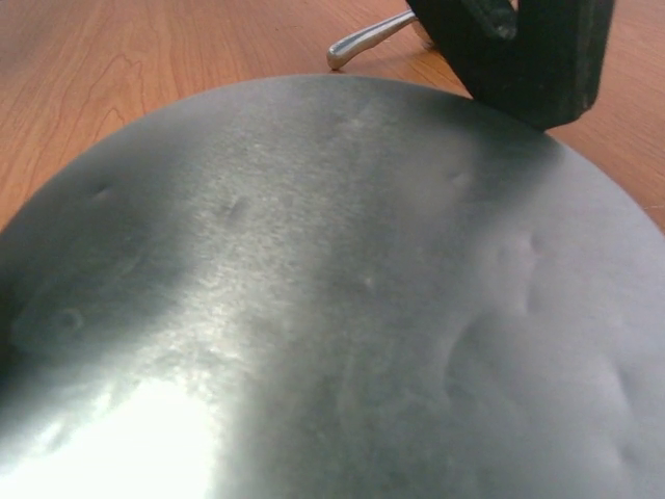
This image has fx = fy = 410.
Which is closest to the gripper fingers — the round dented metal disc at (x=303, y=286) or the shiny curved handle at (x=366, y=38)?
The round dented metal disc
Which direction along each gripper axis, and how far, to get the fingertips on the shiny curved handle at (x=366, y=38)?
Right by 1.6 cm; up by 8.0 cm; forward by 21.5 cm
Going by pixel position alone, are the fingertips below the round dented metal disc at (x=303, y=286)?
Yes
